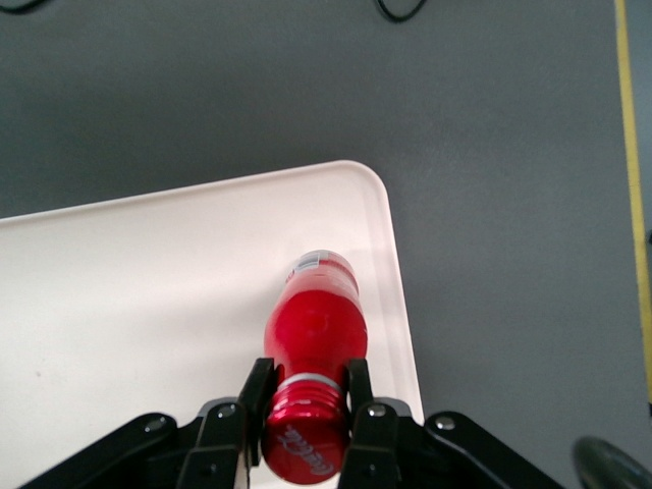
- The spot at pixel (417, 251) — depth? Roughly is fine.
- Roughly 321 mm.
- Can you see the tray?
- Yes.
